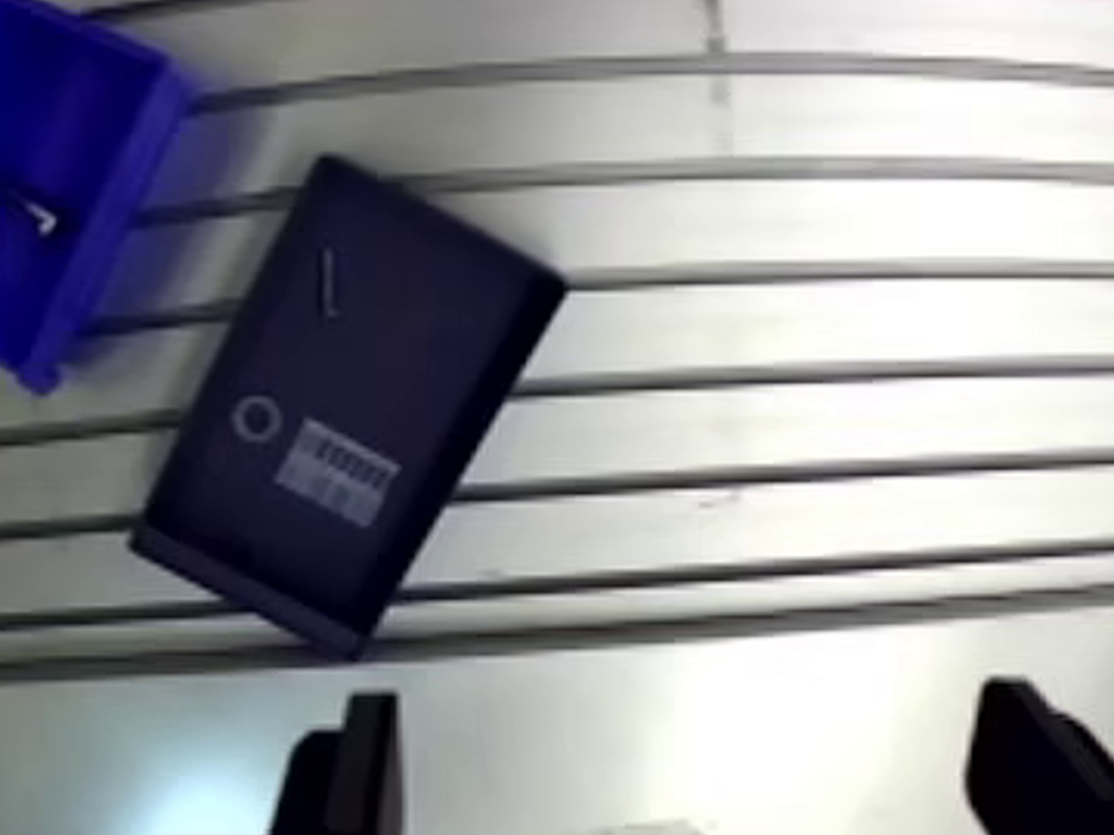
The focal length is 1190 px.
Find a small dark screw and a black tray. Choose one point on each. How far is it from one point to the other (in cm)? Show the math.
Small dark screw: at (329, 289), depth ~ 53.3 cm
Black tray: at (351, 403), depth ~ 55.4 cm
Gap across the image ~ 5.1 cm
Depth gap = 55.4 - 53.3 = 2.1 cm
Total distance = sqrt(gap across the image**2 + depth gap**2) = sqrt(5.1**2 + 2.1**2) = 5.5 cm
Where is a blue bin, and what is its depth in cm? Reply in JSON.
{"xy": [13, 177], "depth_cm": 51.8}
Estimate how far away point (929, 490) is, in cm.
57.4
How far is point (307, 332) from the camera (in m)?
0.542
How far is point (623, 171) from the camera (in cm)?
52.6
